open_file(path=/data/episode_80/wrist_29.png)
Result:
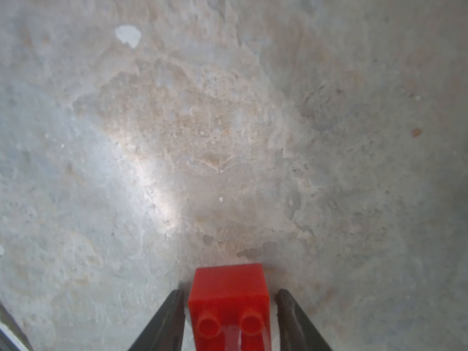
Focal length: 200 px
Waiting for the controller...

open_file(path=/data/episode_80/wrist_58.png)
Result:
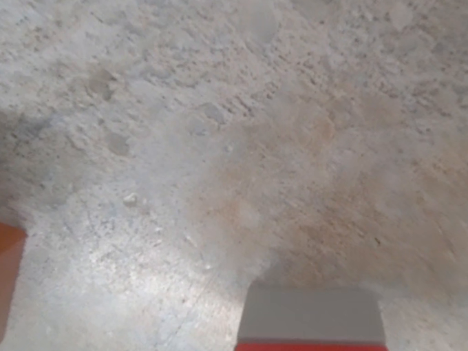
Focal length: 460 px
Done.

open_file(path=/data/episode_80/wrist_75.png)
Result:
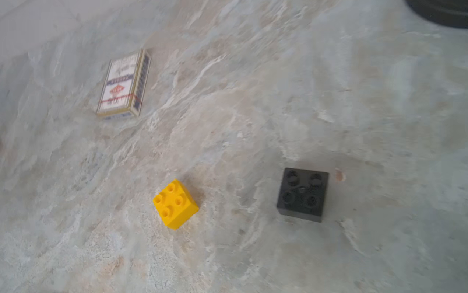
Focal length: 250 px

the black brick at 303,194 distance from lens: 19.7 cm
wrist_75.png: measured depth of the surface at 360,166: 21.2 cm
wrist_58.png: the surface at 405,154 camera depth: 10.4 cm
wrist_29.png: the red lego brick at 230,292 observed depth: 7.5 cm
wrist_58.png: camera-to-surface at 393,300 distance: 11.5 cm
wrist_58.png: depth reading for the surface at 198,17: 10.4 cm
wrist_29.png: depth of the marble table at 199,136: 8.3 cm
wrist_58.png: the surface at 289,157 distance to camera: 11.0 cm
